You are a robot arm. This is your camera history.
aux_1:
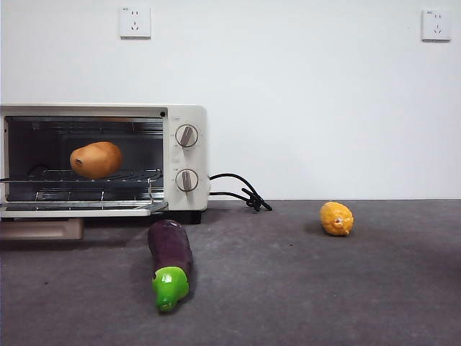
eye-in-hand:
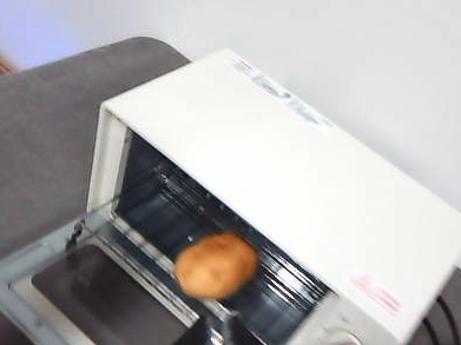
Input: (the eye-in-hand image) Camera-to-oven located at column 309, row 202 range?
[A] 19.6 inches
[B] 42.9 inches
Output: [A] 19.6 inches
